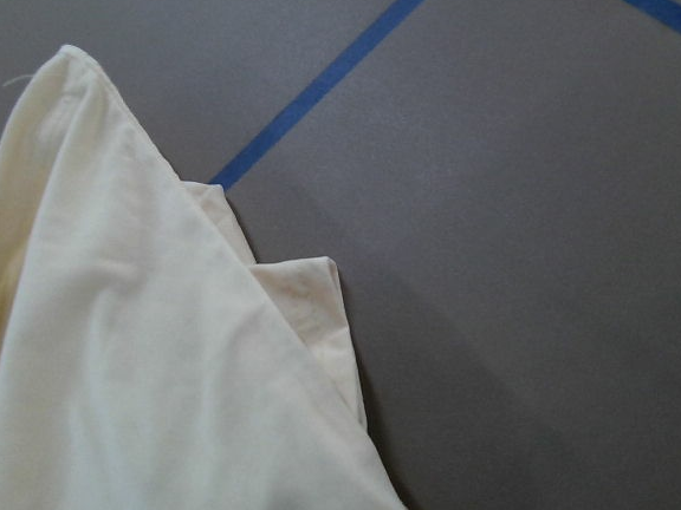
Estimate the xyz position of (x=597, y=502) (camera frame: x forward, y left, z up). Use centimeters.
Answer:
(16.4, -7.8, -7.6)

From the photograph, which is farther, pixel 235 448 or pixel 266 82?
pixel 266 82

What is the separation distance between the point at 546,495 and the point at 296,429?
0.269 ft

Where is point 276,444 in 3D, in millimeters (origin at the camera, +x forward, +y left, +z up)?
(181, 21, -63)

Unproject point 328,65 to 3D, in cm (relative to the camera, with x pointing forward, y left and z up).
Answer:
(24.2, 0.5, 8.4)

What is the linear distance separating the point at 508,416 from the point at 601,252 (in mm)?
64

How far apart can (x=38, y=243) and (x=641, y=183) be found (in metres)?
0.23

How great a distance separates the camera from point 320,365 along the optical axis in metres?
0.20

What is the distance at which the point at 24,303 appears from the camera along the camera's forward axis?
0.732 ft

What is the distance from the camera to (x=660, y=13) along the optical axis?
0.20 m

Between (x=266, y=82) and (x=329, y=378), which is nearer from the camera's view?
(x=329, y=378)

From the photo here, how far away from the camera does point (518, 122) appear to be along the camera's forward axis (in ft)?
0.68

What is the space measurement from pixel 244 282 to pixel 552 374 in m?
0.11

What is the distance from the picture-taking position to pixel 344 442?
6.99 inches

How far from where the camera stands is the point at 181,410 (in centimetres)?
19.8

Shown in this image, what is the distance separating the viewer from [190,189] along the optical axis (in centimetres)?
23.4

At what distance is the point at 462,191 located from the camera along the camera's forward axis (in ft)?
0.68

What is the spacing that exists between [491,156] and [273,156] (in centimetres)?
9.1

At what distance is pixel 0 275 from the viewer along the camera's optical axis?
245mm

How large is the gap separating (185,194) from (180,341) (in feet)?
0.20

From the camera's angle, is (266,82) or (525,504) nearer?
(525,504)

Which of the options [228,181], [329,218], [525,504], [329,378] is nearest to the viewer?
[525,504]

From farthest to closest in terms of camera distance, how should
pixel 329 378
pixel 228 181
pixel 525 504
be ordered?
pixel 228 181 > pixel 329 378 > pixel 525 504
